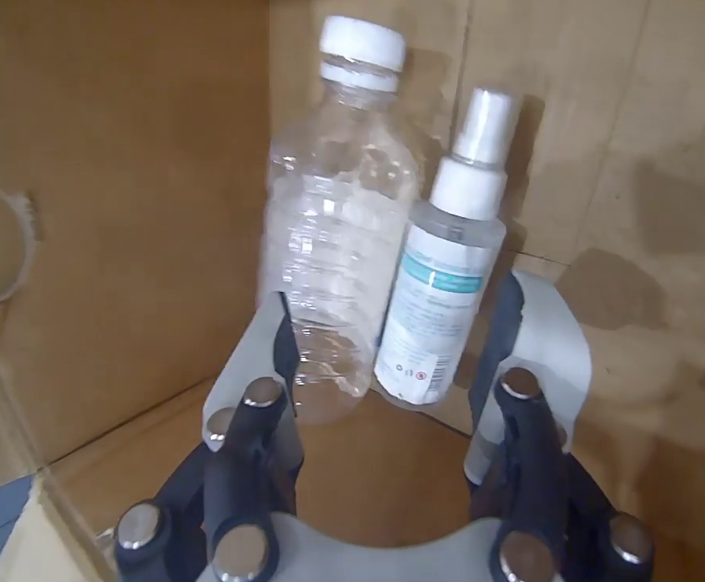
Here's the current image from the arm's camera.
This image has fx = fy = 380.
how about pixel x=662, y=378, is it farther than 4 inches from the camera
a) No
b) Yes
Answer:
b)
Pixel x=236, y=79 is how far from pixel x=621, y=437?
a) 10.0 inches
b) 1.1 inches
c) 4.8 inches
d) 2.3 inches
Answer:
a)
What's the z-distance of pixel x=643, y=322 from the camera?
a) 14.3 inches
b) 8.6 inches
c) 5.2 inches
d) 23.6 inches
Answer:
c)
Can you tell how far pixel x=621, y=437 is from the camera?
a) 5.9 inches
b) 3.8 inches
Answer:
a)
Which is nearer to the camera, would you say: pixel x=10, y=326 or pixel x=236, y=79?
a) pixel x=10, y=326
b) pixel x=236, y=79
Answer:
a)
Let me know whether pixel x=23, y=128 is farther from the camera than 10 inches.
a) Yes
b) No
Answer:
b)
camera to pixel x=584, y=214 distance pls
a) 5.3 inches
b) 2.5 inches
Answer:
a)
